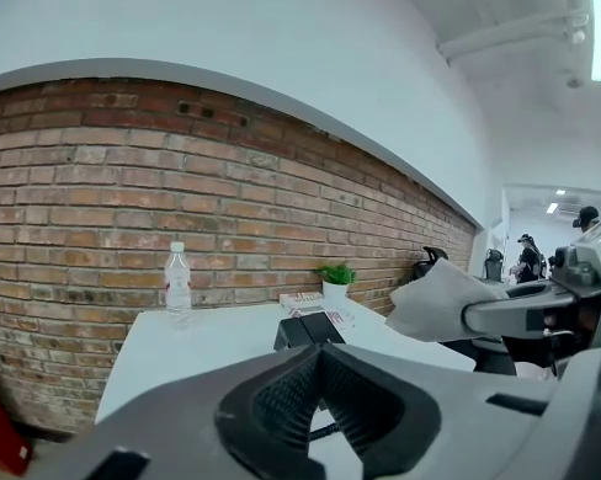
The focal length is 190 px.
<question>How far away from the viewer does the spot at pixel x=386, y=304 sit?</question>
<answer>1045 mm</answer>
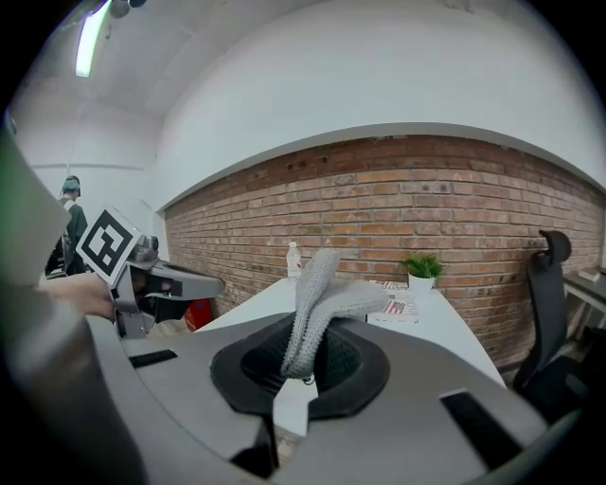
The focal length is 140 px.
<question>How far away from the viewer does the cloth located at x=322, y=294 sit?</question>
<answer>98 mm</answer>
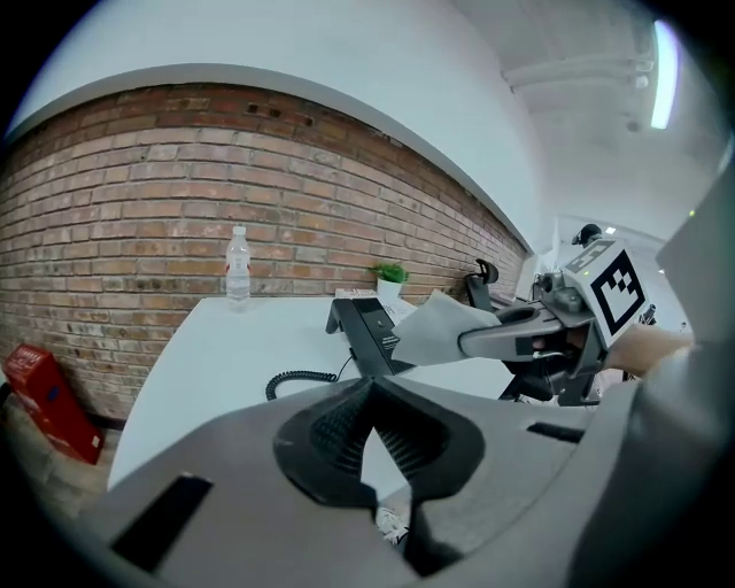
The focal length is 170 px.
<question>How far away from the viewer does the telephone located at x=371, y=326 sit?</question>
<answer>347 mm</answer>
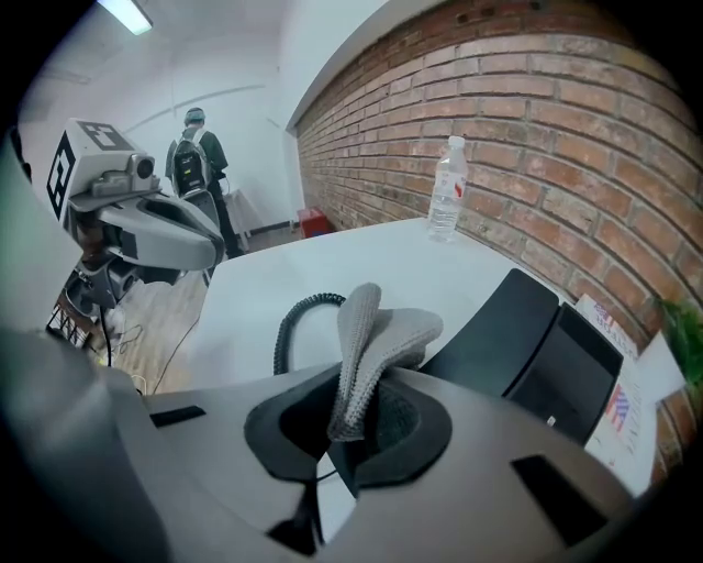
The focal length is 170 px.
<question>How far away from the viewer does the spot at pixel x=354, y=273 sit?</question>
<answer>272 mm</answer>
